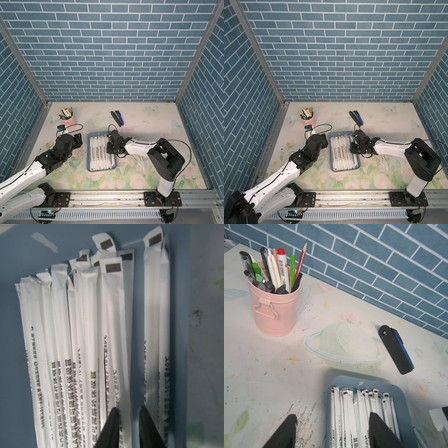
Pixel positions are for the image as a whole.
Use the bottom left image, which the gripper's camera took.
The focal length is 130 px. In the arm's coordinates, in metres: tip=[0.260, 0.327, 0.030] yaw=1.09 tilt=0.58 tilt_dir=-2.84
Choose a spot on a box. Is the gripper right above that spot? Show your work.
Box: at (2, 340)
Going straight down, the gripper lands at: (129, 407)
Gap right in the image ≈ -0.136 m
Gap up in the image ≈ 0.047 m
Image right, in the arm's axes = (cos(yaw), sin(yaw)) = (cos(1.09), sin(1.09)) = (0.462, 0.887)
Image up, in the arm's axes = (-sin(yaw), cos(yaw)) = (-0.887, 0.462)
Move = gap right × image right + gap up × image up = -0.136 × (0.462, 0.887) + 0.047 × (-0.887, 0.462) = (-0.105, -0.099) m
New position = tip + move = (0.260, 0.327) + (-0.105, -0.099) = (0.155, 0.228) m
Distance to move = √((-0.105)² + (-0.099)²) = 0.144 m
Lined up (within 0.02 m)? 0.144 ≥ 0.02, so no
